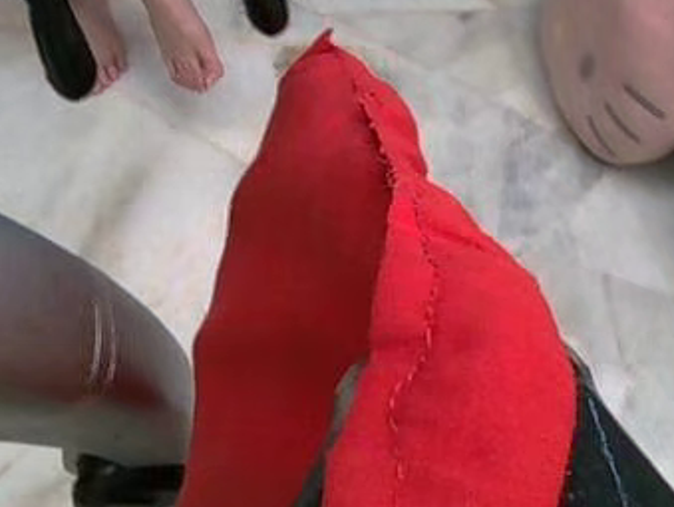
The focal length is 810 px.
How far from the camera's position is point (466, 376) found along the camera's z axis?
2.50 inches

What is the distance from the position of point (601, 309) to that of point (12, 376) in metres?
0.807

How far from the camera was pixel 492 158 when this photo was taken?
44.33 inches

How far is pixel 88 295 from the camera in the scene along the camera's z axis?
14.78 inches

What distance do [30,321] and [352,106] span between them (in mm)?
258

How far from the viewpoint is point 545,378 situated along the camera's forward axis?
66 millimetres

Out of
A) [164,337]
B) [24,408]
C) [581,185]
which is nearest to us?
[24,408]

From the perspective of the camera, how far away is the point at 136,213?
1.092 metres

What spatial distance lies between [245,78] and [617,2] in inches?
21.55

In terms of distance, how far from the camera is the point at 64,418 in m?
0.377

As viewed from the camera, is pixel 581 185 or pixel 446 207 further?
pixel 581 185

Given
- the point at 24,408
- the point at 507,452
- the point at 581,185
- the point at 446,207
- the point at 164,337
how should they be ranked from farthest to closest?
the point at 581,185
the point at 164,337
the point at 24,408
the point at 446,207
the point at 507,452

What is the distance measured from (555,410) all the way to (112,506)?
48.5 centimetres

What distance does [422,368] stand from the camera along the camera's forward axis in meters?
0.065

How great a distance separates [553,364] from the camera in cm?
6.8

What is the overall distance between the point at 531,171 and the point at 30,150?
0.703 metres

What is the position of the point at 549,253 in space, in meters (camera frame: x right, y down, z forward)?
(0.281, 0.000, 1.037)

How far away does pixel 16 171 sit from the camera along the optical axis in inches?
44.59

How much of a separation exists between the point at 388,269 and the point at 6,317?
0.290 meters

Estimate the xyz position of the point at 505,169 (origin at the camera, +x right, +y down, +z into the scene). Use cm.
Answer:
(23.8, -11.7, 111.5)

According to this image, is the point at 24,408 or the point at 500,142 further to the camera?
the point at 500,142

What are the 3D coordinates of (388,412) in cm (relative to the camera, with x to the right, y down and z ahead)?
(0.4, 1.3, 6.3)
